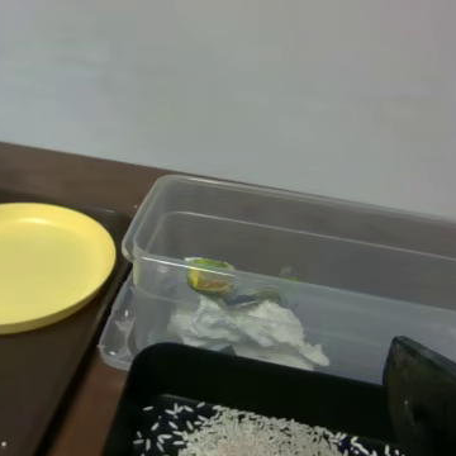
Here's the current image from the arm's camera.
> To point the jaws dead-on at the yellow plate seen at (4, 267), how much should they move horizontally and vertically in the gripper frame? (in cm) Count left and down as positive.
[+15.8, +12.1]
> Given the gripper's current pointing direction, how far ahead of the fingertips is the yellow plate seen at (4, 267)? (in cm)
25.5
